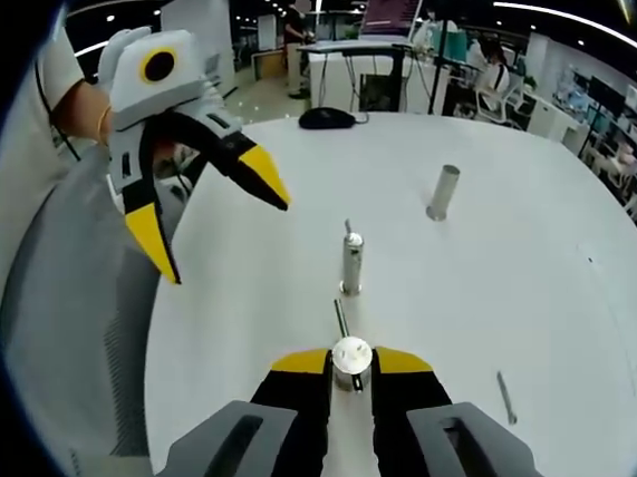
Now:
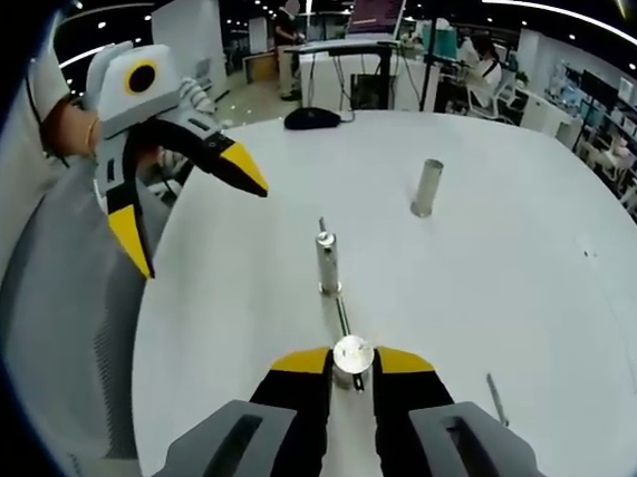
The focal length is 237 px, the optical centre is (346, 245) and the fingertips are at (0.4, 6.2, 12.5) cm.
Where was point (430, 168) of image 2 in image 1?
[447, 174]
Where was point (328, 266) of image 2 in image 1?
[353, 267]
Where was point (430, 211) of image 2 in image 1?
[444, 215]
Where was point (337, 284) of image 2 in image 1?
[358, 285]
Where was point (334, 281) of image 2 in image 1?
[355, 281]
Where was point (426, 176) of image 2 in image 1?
[442, 182]
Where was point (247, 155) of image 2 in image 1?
[267, 160]
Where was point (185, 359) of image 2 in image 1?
[199, 358]
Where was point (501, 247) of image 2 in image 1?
[510, 253]
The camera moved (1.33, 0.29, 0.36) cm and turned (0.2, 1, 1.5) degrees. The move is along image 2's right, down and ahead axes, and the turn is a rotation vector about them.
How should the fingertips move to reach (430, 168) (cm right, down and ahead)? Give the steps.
Match in image 1: (447, 174)
Lens distortion: too large to triangulate
Depth ≈ 21.1 cm
Right of the camera ≈ 8.1 cm
Down from the camera ≈ -7.4 cm
Offset = (right, down, depth) − fingertips = (8.1, -7.4, 21.1) − (0.4, 6.2, 12.5) = (7.7, -13.6, 8.6) cm
If I closed now, would that point be between the fingertips? no
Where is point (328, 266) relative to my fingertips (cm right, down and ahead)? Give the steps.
Match in image 1: (353, 267)
Lens distortion: small
With the camera's turn undone = (353, 267) rotated by (-0.2, -1, -1.5) degrees = (349, 268)
Parallax in x = 349 − 328 = 21 px
Pixels from centre = 349 − 346 = 3 px
Depth = (focal length × move right − pixels from centre × move ahead) / parallax = (237 × 1.33 − 3 × 0.36) / 21 = (315.21 − 1.08) / 21 = 314.13 / 21 = 15.0 cm
Right of the camera = (x − centre x) × depth / focal length = (328 − 346) × 15.0 / 237 = -1.1 cm
Down from the camera = (y − centre y) × depth / focal length = (266 − 245) × 15.0 / 237 = 1.3 cm
Offset = (right, down, depth) − fingertips = (-1.1, 1.3, 15.0) − (0.4, 6.2, 12.5) = (-1.5, -4.9, 2.5) cm
If I closed now, would that point be between the fingertips? no
